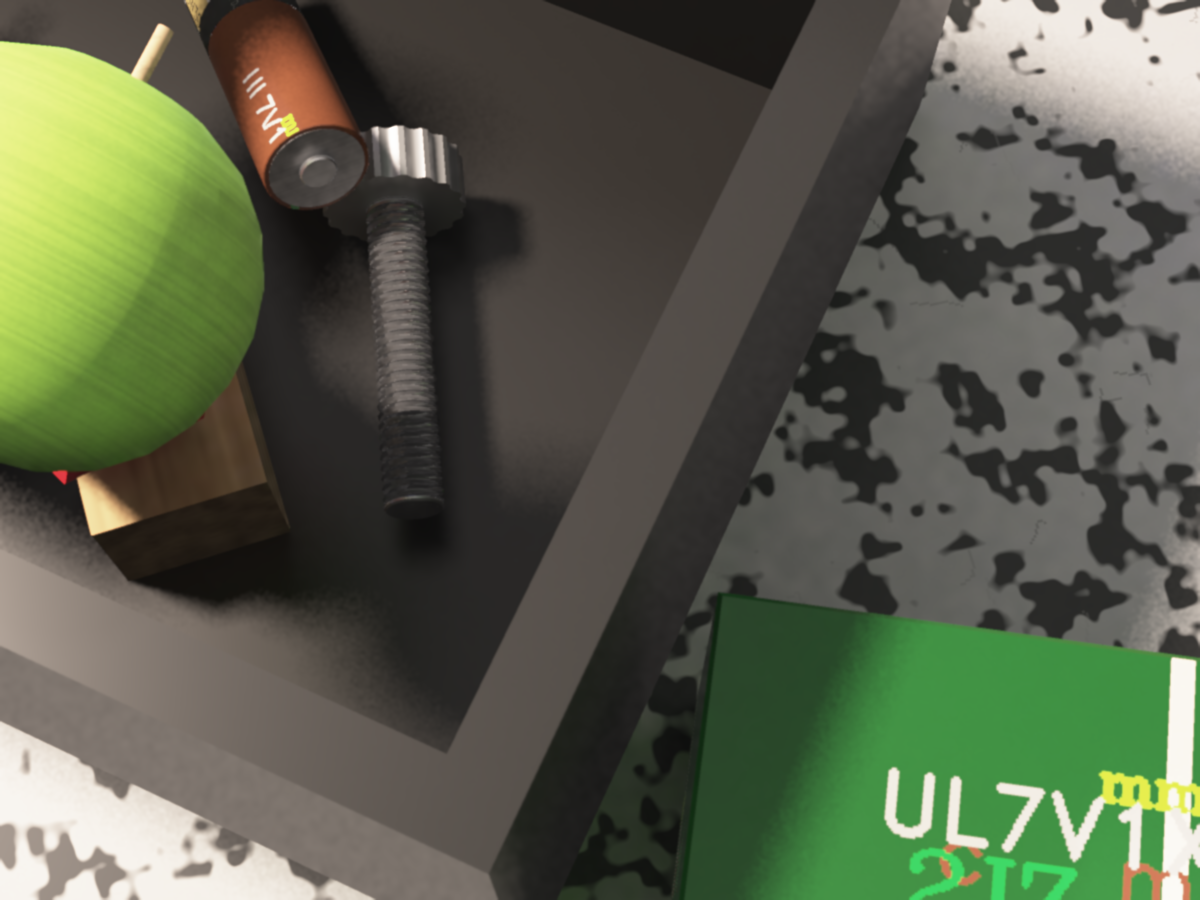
distance between the battery @ <283, 99> and the spot at pixel <909, 114> (inches): 5.1
more distant: the spot at pixel <993, 891> or the spot at pixel <909, 114>: spot at pixel <909, 114>
camera proximity the spot at pixel <782, 185> vs the battery @ <283, 99>: spot at pixel <782, 185>
Euclidean distance the spot at pixel <1030, 261> to the spot at pixel <380, 149> (inches): 5.4
farther from lens, the spot at pixel <898, 85> or the spot at pixel <1030, 261>: spot at pixel <1030, 261>
the spot at pixel <380, 149> observed depth (inches): 14.9
spatial distance the spot at pixel <1182, 197> to the spot at pixel <782, 185> (inches): 6.6
the spot at pixel <1182, 197> range from camera (inches): 16.1
